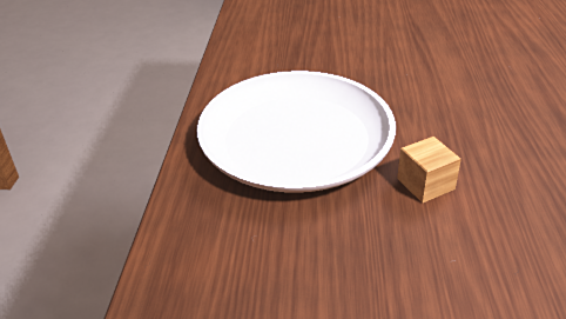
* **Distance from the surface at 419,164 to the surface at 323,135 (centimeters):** 10.1
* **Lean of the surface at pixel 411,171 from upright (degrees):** 0
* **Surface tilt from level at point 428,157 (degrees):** 0
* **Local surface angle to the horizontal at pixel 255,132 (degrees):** 0
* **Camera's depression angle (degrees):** 39
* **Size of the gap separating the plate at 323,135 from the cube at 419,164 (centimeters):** 1.1
